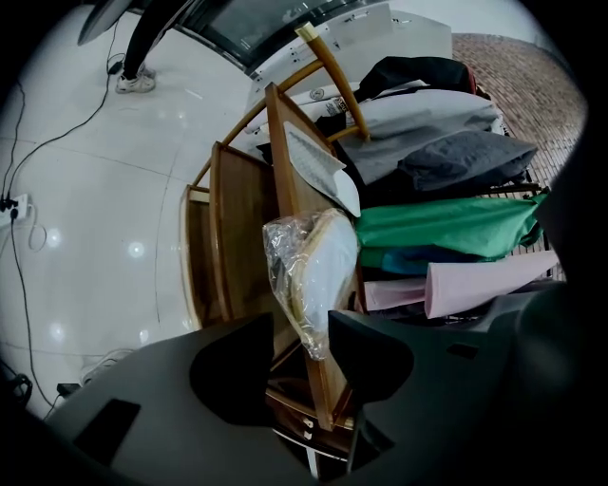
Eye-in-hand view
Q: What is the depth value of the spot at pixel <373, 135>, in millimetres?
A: It's 380 mm away.
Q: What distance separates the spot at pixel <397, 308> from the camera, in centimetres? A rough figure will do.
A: Approximately 38 cm.
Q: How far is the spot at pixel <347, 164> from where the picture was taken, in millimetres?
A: 520 mm from the camera.
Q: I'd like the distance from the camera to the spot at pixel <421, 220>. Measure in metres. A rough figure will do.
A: Looks like 0.30 m.
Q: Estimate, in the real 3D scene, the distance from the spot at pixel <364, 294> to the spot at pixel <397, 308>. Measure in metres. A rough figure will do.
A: approx 0.14 m
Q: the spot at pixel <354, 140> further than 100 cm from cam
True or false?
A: false
